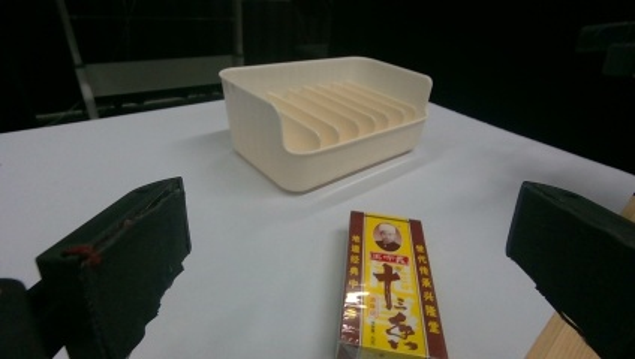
The span of the box near <327, 115> from edge to edge is 24.5 cm.
The scene depth at the box near <327, 115> is 36.4 cm.
